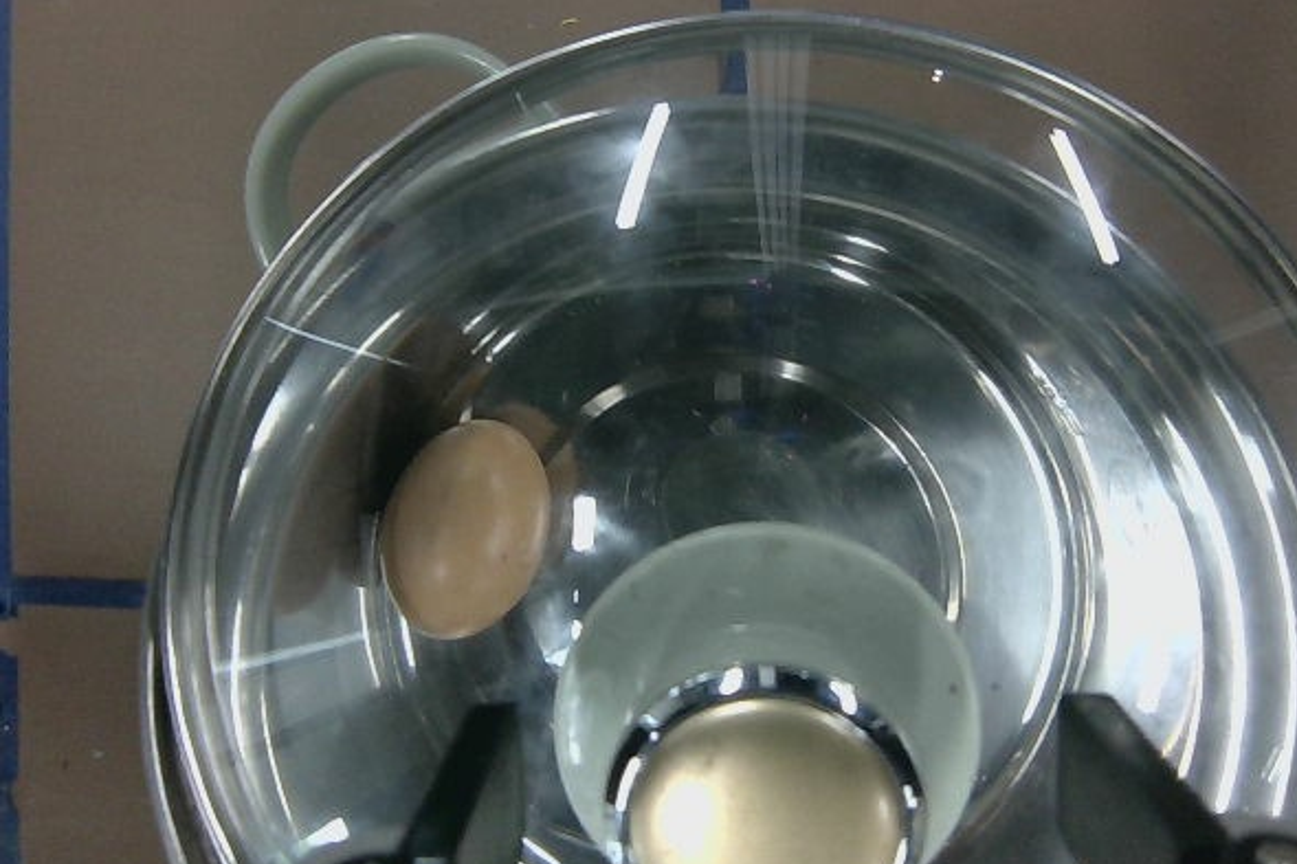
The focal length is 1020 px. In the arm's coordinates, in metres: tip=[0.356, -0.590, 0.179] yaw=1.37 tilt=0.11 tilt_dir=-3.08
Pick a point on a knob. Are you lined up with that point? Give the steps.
Knob: at (759, 805)
Going straight down, the gripper lands at: (785, 740)
Offset right in the image ~ -0.005 m
Offset up in the image ~ -0.007 m
Image right, in the arm's axes = (cos(yaw), sin(yaw)) = (cos(1.37), sin(1.37)) = (0.199, 0.980)
Image up, in the arm's axes = (-sin(yaw), cos(yaw)) = (-0.980, 0.199)
Move = offset right * image right + offset up * image up = -0.005 * (0.199, 0.980) + (-0.007) * (-0.980, 0.199) = (0.006, -0.006) m
New position = tip + move = (0.356, -0.590) + (0.006, -0.006) = (0.362, -0.596) m
Distance to move = sqrt(0.006**2 + (-0.006)**2) = 0.008 m
Lined up (within 0.02 m)? 0.008 < 0.02, so yes
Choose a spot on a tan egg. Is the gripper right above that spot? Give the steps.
Tan egg: at (467, 530)
Going straight down, the gripper lands at: (785, 740)
Offset right in the image ~ -0.076 m
Offset up in the image ~ 0.018 m
Image right, in the arm's axes = (cos(yaw), sin(yaw)) = (cos(1.37), sin(1.37)) = (0.199, 0.980)
Image up, in the arm's axes = (-sin(yaw), cos(yaw)) = (-0.980, 0.199)
Move = offset right * image right + offset up * image up = -0.076 * (0.199, 0.980) + 0.018 * (-0.980, 0.199) = (-0.033, -0.071) m
New position = tip + move = (0.356, -0.590) + (-0.033, -0.071) = (0.323, -0.661) m
Distance to move = sqrt((-0.033)**2 + (-0.071)**2) = 0.078 m
Lined up (within 0.02 m)? 0.078 >= 0.02, so no
